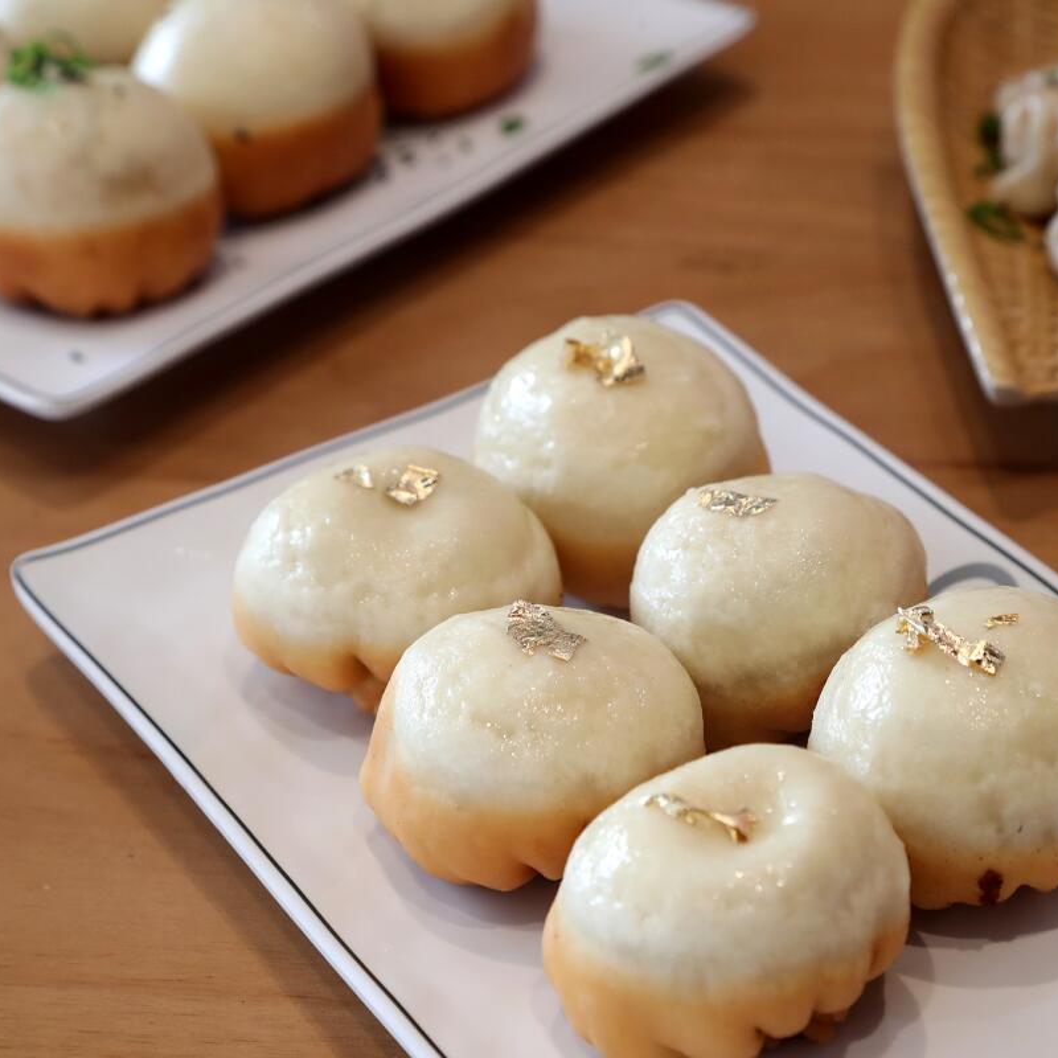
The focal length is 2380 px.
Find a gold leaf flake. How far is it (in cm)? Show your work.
Position in the image: (700, 816)
Edge pixels: (646, 798), (751, 827)
Apparent size = √((751 - 646)² + (827 - 798)²) = 109 px
Physical size ≈ 1.8 cm
Distance from the camera = focal length × physical size / apparent size = 2380 × 1.8 / 109 = 39.3 cm
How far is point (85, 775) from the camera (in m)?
0.466
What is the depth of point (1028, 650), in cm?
41.0
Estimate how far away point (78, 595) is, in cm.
47.7
